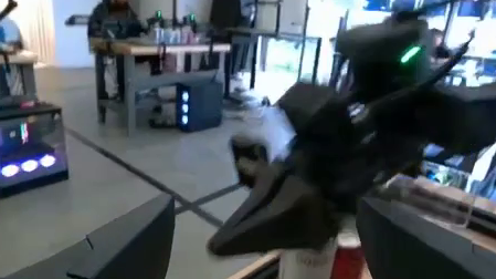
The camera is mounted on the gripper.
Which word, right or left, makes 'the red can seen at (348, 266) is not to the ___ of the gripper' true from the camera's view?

left

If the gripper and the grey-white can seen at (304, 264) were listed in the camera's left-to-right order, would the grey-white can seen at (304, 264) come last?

yes

